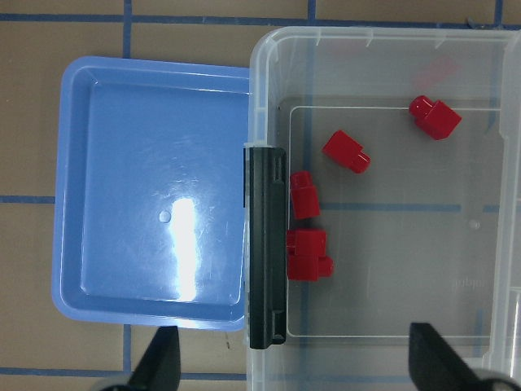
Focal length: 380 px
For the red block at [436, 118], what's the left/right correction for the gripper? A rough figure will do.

8 inches to the right, approximately.

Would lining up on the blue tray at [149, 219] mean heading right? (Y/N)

N

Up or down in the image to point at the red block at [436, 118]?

The answer is up.

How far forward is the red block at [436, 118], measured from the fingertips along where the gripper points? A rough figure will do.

Approx. 13 inches.

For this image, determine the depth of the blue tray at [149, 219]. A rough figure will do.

It's roughly 20 inches from the lens.

